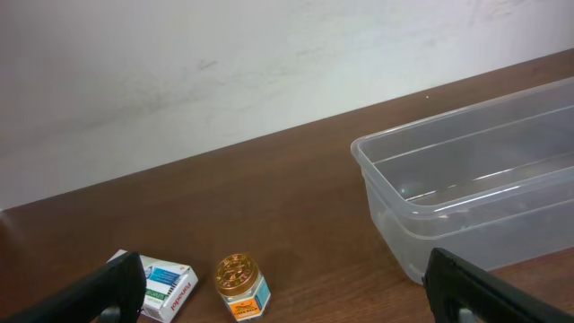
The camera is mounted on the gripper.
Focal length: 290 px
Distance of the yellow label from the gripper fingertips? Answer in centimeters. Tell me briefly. The yellow label is 20 centimetres away.
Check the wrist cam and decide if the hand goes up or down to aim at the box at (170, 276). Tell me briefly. Shift down.
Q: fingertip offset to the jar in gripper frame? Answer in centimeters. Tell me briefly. It's 4 centimetres to the left, 13 centimetres down and 11 centimetres forward.
